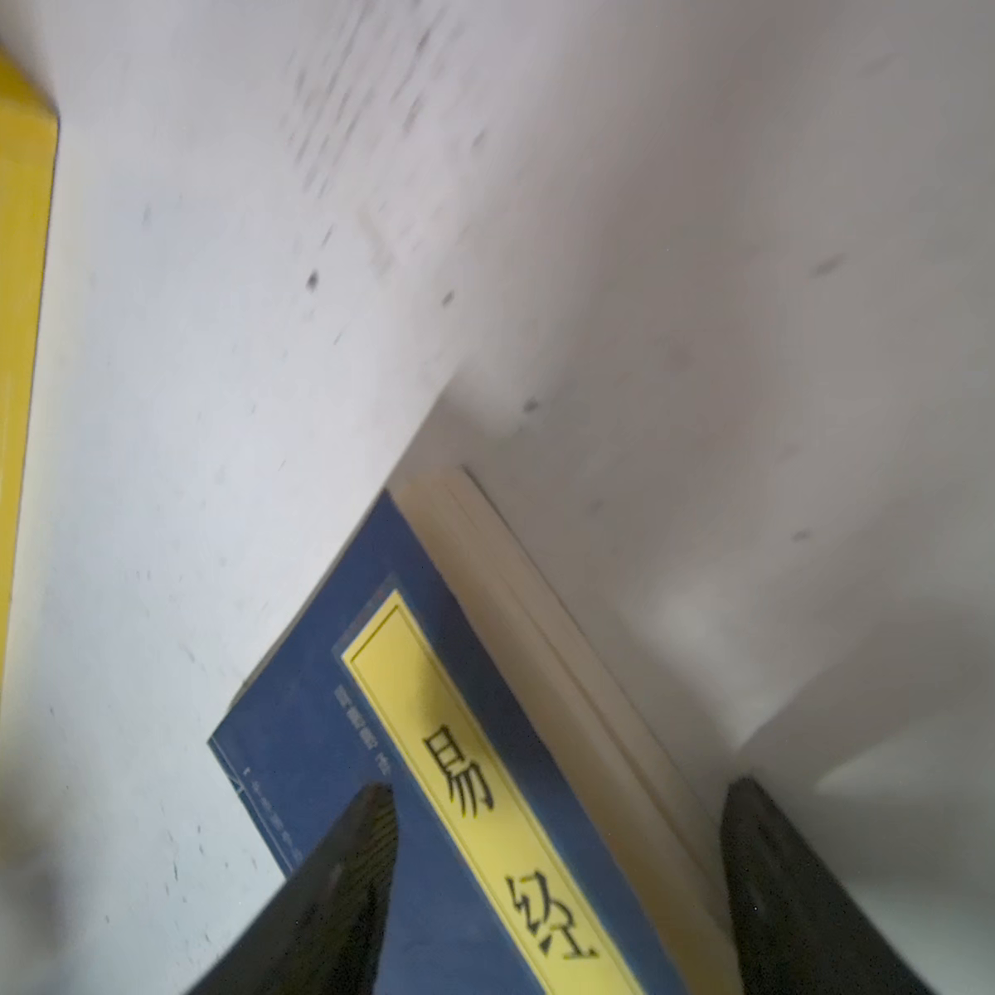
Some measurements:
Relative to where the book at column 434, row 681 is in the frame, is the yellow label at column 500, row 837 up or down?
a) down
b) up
a
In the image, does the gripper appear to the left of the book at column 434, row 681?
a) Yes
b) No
b
